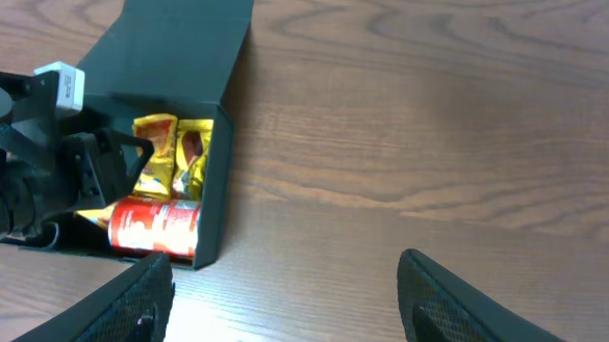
lateral offset of the container located at (223, 177) from the gripper fingers?
Answer:
0.073 metres to the left
What's the approach distance from the fingertips to the container located at (223, 177)?
Answer:
Roughly 0.302 metres
